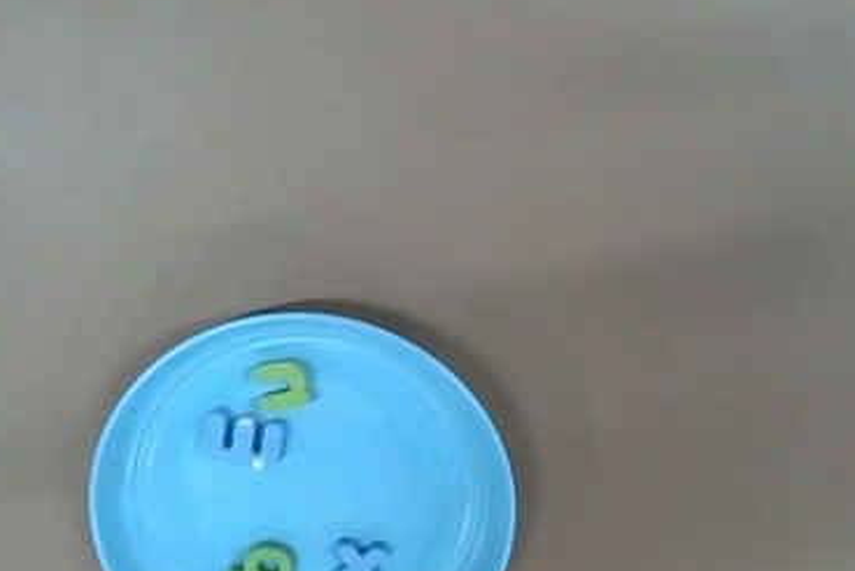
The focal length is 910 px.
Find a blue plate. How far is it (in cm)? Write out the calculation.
Pixel: (304, 483)
Edge pixels: (92, 504), (513, 504)
Size in the image = 513 - 92 = 421 px
Physical size ≈ 20.0 cm
Distance from the camera = focal length · physical size / size in the image = 910 · 20.0 / 421 = 43.2 cm
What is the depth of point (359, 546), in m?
0.459
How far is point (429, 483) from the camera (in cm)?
45.4
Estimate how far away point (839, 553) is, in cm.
49.1
